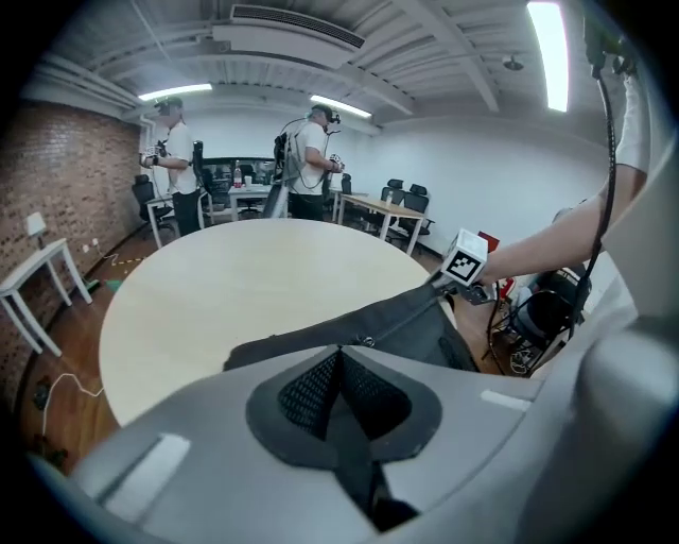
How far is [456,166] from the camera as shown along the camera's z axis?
86.99 inches

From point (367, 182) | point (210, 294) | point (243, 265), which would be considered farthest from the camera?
point (367, 182)

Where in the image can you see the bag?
(414,324)

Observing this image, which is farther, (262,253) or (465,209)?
(465,209)

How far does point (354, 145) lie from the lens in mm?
4000

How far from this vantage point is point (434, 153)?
2.48 m

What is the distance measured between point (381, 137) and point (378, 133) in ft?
0.54

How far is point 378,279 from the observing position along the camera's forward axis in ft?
1.54

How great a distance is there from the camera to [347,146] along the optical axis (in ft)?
12.93

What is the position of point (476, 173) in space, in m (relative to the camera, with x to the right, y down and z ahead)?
(2.310, -1.595, 1.960)

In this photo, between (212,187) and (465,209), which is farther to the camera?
(212,187)

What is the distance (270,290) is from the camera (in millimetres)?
361

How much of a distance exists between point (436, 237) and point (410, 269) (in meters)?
2.93

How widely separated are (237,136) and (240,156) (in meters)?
0.49

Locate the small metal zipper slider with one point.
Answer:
(365,341)

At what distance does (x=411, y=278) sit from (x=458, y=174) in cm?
309.2

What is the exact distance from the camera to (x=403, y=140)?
2944mm

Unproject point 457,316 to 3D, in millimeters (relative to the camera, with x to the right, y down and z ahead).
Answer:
(1320, 534, 1511)

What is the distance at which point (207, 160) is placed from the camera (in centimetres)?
267.4
